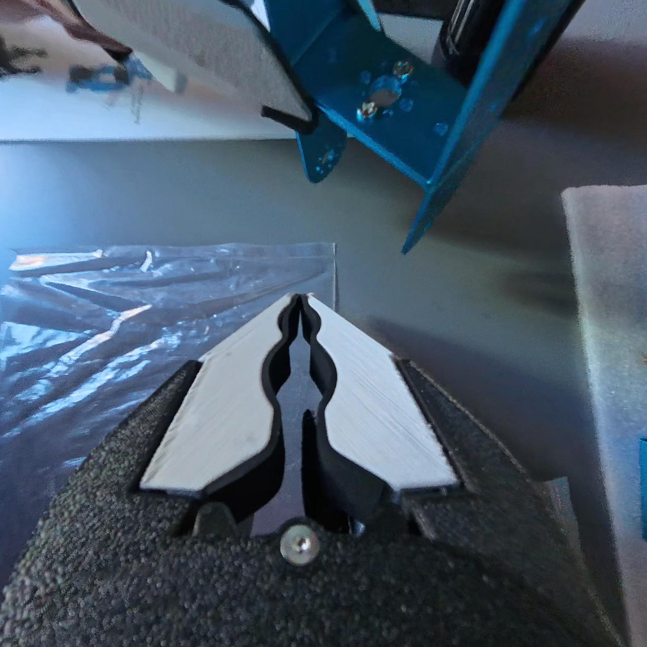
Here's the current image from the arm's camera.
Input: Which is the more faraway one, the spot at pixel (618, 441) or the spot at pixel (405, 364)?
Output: The spot at pixel (618, 441).
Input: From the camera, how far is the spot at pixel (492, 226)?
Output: Maybe 0.184 meters.
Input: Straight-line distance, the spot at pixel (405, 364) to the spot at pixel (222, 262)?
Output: I get 0.122 meters.
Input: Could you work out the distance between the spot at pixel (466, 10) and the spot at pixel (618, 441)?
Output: That's roughly 0.213 meters.
